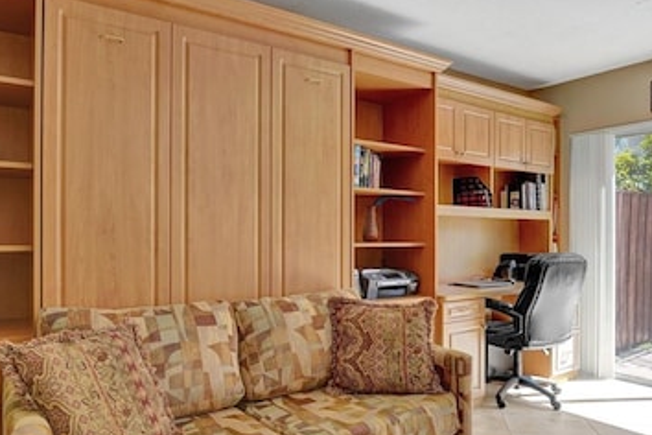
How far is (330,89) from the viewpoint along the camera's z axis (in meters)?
3.11

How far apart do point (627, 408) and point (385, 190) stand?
88.2 inches

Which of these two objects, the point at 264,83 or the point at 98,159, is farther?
the point at 264,83

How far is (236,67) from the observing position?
2759mm

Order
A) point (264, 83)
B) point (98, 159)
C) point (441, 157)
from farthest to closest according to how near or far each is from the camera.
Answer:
point (441, 157) > point (264, 83) > point (98, 159)

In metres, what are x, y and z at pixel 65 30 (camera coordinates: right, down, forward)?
(-1.10, -0.79, 2.31)

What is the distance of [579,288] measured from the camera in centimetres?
380

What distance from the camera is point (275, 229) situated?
2.88 metres

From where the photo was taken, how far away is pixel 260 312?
98.7 inches

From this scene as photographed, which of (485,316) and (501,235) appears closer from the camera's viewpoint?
(485,316)

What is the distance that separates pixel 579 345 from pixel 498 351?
838mm

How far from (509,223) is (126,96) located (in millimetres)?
3575

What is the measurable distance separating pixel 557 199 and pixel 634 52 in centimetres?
134

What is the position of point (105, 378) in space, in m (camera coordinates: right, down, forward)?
(-0.73, 0.54, 1.80)

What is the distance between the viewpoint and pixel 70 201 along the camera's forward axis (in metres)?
2.30

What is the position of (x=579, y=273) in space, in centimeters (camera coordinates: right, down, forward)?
(177, 40, 374)

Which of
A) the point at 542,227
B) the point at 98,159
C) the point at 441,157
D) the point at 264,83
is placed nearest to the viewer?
the point at 98,159

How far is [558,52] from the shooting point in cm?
397

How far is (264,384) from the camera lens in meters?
2.35

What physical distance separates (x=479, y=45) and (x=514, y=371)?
7.73 feet

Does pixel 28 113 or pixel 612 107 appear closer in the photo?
pixel 28 113

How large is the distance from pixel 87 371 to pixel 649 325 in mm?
4302

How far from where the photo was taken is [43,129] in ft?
7.38
